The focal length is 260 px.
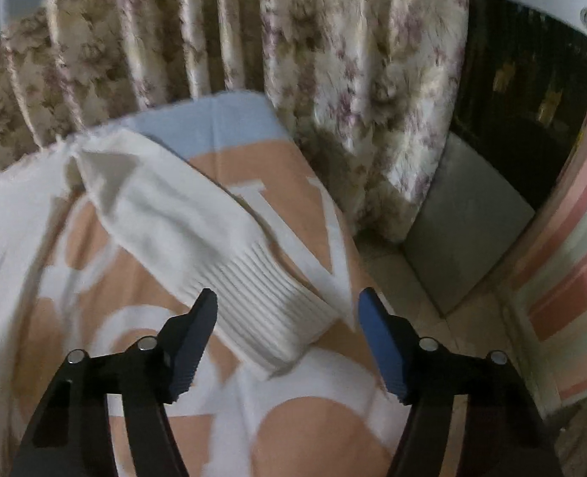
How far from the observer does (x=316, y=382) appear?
135 millimetres

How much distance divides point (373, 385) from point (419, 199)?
27.37 inches

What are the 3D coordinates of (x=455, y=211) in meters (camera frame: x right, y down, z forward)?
(0.444, -0.068, 0.617)

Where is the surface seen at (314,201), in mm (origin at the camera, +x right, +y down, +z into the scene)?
(19, -34, 239)

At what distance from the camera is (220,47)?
479 millimetres

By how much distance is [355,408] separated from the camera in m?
0.123

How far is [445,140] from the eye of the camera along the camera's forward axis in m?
0.567

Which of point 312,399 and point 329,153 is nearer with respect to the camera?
point 312,399

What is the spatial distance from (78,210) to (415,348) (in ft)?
1.115

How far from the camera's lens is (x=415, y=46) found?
16.40 inches

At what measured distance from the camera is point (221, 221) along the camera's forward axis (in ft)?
0.696

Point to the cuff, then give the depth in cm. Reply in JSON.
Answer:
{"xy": [272, 316], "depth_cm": 15.9}

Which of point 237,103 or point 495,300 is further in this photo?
point 495,300

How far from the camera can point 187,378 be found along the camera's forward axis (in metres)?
0.076

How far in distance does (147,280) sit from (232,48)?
55.0 cm

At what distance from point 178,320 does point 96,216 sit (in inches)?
8.76

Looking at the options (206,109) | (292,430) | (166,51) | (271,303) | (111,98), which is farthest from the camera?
(111,98)

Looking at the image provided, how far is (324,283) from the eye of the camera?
0.180 metres
